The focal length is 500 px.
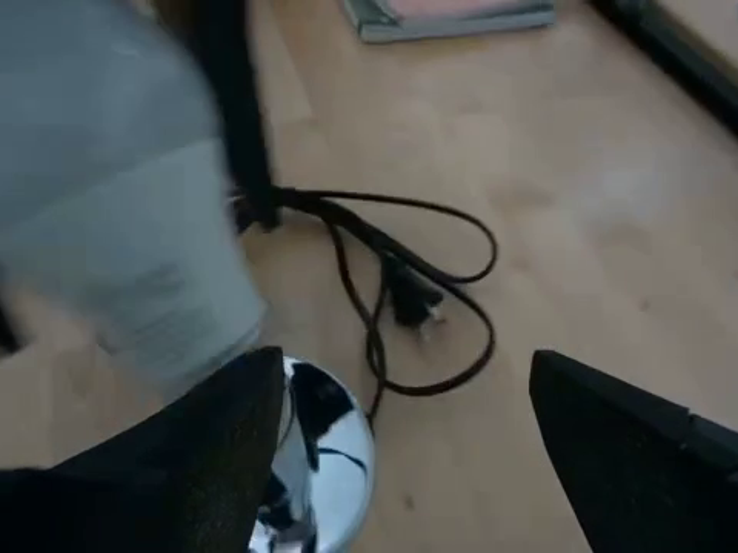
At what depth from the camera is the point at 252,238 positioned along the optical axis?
0.292 m

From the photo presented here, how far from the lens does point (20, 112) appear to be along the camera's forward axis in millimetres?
81

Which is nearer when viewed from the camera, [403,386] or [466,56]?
[403,386]

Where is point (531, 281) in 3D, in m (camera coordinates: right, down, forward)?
(0.092, 0.003, 0.287)

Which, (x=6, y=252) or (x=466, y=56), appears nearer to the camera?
(x=6, y=252)

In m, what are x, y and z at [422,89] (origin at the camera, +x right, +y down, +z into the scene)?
(0.040, -0.143, 0.385)

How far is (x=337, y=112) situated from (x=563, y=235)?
0.586 ft

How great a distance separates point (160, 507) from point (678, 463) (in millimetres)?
63

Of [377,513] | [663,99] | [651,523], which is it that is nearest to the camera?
[651,523]

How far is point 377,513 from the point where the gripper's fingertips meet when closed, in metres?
0.131

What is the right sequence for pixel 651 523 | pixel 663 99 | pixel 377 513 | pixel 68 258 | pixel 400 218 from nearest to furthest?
pixel 651 523
pixel 68 258
pixel 377 513
pixel 400 218
pixel 663 99

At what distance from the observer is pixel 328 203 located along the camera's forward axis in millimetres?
293

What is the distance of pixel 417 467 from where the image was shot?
22.4cm

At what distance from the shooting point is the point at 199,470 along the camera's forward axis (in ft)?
0.210

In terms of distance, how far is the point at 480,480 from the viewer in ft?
0.736

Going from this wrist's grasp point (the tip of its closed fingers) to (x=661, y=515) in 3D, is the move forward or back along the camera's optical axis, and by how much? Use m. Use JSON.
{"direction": "back", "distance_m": 0.043}

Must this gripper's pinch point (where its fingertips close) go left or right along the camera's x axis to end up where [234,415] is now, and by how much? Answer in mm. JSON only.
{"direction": "left", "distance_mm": 29}

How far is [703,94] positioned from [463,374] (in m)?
0.326

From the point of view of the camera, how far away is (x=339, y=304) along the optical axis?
27.0 cm

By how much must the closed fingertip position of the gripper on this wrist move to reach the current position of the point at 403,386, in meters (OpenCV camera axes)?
(0.008, 0.035, 0.137)

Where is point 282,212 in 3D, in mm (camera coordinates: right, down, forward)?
(-53, -39, 305)

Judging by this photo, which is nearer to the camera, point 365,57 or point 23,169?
point 23,169

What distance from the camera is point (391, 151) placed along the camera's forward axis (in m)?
0.343

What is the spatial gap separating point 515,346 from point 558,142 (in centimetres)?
17.5

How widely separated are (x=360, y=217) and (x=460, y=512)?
0.558 ft

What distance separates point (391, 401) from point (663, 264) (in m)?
0.189

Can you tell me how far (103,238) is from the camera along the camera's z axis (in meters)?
0.091
